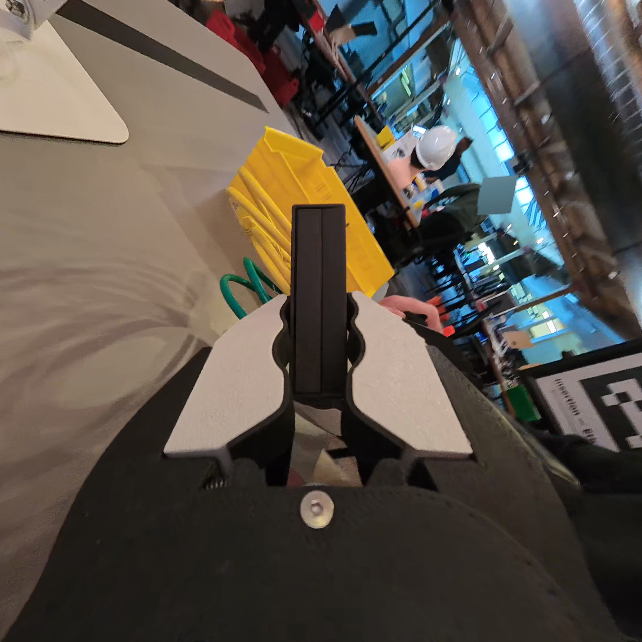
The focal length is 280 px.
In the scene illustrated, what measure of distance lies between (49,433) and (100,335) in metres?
0.070

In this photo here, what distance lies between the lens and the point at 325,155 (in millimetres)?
3854

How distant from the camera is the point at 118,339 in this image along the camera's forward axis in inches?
8.40

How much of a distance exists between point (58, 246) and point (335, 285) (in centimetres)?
22.8

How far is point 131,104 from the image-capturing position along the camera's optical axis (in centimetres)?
32.9

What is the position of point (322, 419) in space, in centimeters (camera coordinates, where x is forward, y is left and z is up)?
(20.6, -0.1, -7.3)

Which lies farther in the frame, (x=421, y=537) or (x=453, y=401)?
(x=453, y=401)

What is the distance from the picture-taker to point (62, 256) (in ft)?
0.677

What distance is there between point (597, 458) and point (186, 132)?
0.672 m

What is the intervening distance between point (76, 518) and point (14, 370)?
17.6 centimetres

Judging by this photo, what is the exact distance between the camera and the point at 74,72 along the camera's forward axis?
0.281m

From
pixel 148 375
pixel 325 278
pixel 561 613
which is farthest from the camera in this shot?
pixel 148 375

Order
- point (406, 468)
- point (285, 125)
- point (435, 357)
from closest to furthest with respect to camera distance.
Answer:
point (406, 468)
point (435, 357)
point (285, 125)

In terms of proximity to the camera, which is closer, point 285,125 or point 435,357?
point 435,357

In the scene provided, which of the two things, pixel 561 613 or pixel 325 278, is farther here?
pixel 325 278

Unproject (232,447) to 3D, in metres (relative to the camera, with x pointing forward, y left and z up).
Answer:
(0.063, 0.020, -0.029)

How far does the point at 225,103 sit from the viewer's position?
20.67 inches

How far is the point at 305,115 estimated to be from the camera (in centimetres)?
354.4

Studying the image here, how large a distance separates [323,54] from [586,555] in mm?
3699

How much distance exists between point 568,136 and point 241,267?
4607 millimetres

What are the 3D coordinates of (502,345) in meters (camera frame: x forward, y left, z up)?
(3.305, -2.162, -0.296)

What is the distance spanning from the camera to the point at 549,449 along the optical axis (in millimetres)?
361

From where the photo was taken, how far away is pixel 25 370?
0.545 ft
